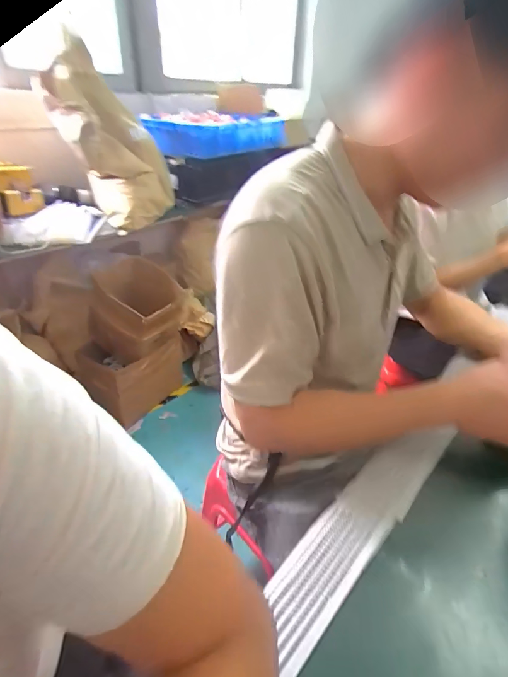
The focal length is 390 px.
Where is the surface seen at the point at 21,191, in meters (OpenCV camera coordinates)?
(-0.783, -0.496, 1.301)

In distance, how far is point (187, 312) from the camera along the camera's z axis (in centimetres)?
165.2

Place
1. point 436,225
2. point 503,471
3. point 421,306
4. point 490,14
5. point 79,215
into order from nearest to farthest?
1. point 490,14
2. point 503,471
3. point 421,306
4. point 436,225
5. point 79,215

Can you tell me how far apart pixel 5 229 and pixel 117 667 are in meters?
1.251

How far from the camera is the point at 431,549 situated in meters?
0.453

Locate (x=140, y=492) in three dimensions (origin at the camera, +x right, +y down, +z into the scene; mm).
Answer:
(-61, 82, 205)

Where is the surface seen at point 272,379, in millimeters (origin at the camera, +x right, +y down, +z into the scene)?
(21, 47, 443)

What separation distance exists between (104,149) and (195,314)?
0.706 m

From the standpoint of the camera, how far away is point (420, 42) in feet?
1.305

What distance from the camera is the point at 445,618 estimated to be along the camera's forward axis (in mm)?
394

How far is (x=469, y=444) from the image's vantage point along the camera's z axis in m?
0.512

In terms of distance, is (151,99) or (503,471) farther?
(151,99)

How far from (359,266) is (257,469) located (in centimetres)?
35.4

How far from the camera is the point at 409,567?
17.50 inches

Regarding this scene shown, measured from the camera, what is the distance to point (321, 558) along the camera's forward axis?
0.370 meters

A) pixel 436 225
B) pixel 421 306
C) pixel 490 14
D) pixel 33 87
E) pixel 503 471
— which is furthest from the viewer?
pixel 33 87

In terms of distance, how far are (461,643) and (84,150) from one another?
5.011ft

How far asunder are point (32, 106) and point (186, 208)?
1.972 ft

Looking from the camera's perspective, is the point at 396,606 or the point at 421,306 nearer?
the point at 396,606

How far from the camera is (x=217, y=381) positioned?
1.703 m

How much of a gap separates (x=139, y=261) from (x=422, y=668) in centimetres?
150.9

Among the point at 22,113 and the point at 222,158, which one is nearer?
the point at 22,113

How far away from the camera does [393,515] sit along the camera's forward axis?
40.6 cm
